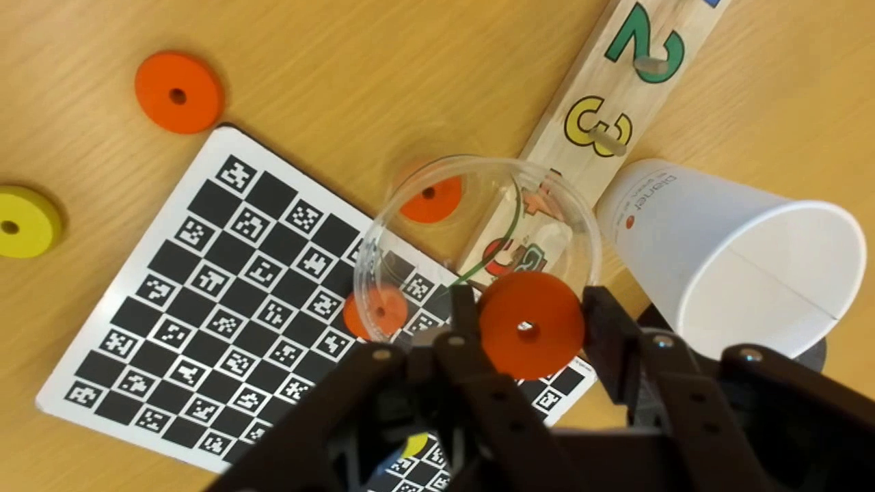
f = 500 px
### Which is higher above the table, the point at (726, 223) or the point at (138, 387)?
It's the point at (726, 223).

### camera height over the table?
The camera is at 26.4 centimeters.

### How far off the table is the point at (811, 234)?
It's 8.7 centimeters up.

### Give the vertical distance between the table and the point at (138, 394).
Its height is 1.8 centimeters.

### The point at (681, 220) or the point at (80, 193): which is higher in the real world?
It's the point at (681, 220).

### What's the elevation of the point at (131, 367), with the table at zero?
Its height is 1.7 centimeters.

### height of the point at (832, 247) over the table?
Its height is 9.6 centimeters.

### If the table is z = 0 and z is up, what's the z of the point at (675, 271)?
It's 9.6 centimeters up.

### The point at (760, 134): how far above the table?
Its height is 0.0 centimeters.

